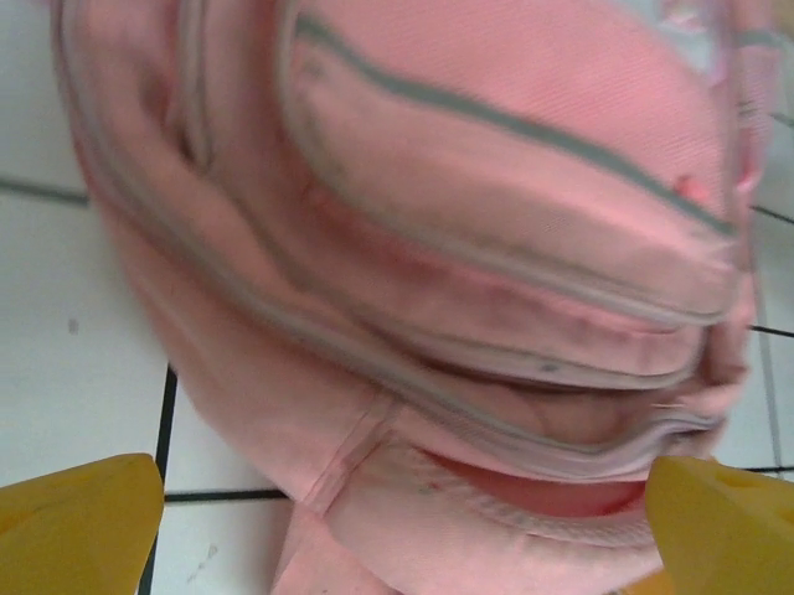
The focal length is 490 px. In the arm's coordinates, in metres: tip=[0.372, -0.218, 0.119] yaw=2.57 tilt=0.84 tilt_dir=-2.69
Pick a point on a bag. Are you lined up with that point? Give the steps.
Bag: at (431, 238)
Going straight down, the gripper lands at: (311, 458)
Error right in the image ≈ 0.033 m
Error up in the image ≈ 0.067 m
Image right, in the arm's axes = (cos(yaw), sin(yaw)) = (cos(2.57), sin(2.57)) = (-0.841, 0.541)
Image up, in the arm's axes = (-sin(yaw), cos(yaw)) = (-0.541, -0.841)
Move = error right · image right + error up · image up = 0.033 · (-0.841, 0.541) + 0.067 · (-0.541, -0.841) = (-0.064, -0.038) m
New position = tip + move = (0.372, -0.218) + (-0.064, -0.038) = (0.308, -0.256) m
Length of the move = √((-0.064)² + (-0.038)²) = 0.074 m
Lined up (within 0.02 m)? 0.074 ≥ 0.02, so no
